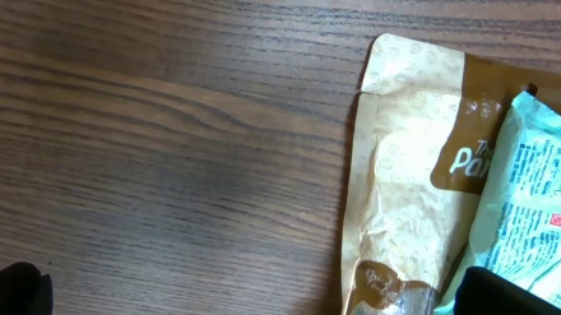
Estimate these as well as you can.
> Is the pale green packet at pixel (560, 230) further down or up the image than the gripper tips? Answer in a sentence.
The pale green packet at pixel (560, 230) is further up in the image.
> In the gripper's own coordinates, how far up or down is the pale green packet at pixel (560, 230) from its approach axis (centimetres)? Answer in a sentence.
In the gripper frame, the vertical correction needed to align with the pale green packet at pixel (560, 230) is 3.9 centimetres down.
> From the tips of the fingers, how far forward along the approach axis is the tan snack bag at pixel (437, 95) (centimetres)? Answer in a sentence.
In the pointing direction, the distance still to close between the jaws and the tan snack bag at pixel (437, 95) is 10.7 centimetres.
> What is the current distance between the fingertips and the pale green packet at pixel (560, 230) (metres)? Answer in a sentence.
The pale green packet at pixel (560, 230) is located 0.158 metres from the end effector's fingertips.
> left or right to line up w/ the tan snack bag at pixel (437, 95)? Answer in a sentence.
The tan snack bag at pixel (437, 95) is positioned to the gripper's right.
